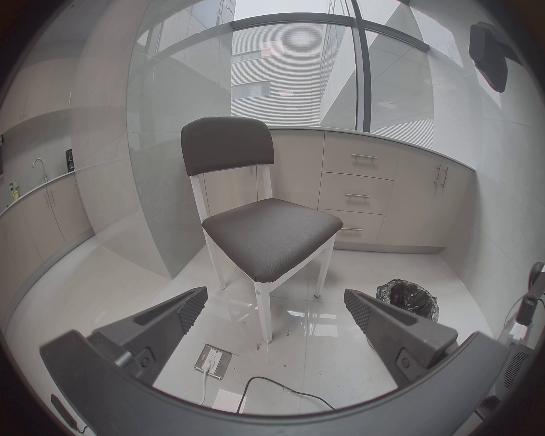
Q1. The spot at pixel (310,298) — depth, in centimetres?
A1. About 68.3 cm.

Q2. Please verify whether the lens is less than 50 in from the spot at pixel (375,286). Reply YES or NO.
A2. YES

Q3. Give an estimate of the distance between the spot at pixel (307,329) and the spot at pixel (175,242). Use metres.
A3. 0.830 m or so.

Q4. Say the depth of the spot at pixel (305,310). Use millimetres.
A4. Roughly 622 mm from the viewpoint.

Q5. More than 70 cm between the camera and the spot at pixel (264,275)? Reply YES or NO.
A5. NO

